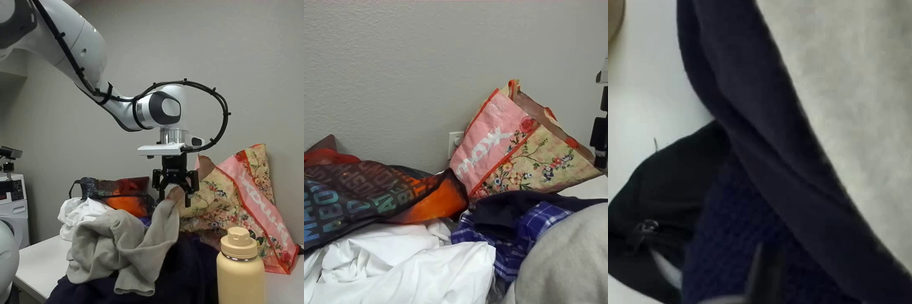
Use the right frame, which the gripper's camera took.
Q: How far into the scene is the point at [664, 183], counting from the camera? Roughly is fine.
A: 395 millimetres
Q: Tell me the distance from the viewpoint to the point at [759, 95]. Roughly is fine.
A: 243 millimetres
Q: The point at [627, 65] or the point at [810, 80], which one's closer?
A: the point at [810, 80]
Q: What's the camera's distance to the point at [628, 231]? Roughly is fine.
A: 405 millimetres
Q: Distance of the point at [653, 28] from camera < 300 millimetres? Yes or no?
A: no
